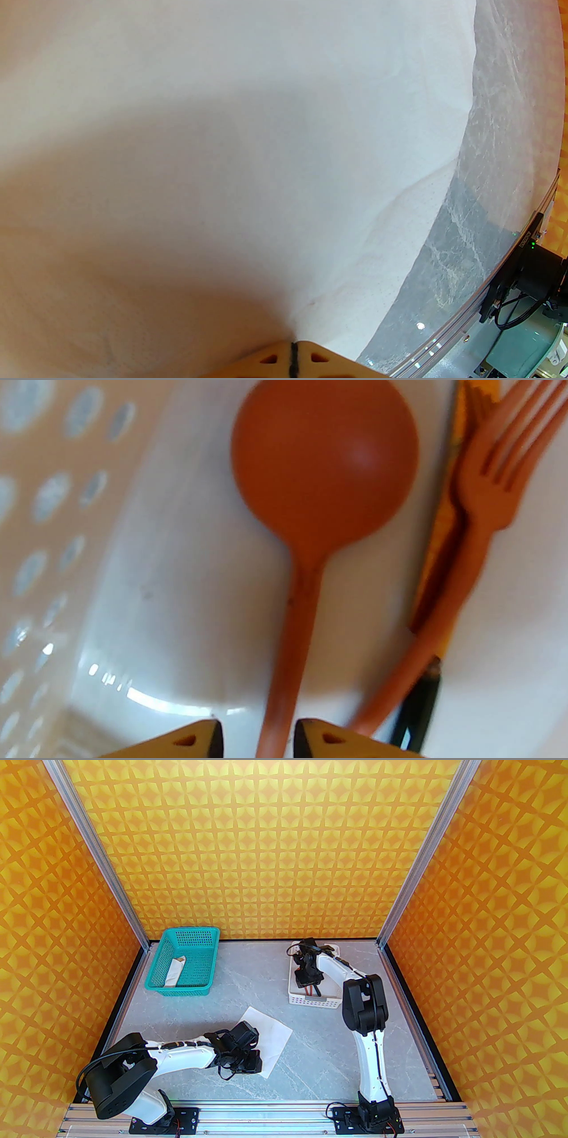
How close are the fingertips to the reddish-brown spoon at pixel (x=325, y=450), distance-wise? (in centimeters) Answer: 7.0 cm
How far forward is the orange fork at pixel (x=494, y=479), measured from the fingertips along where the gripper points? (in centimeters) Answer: 2.5 cm
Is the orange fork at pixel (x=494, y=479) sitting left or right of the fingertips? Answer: right
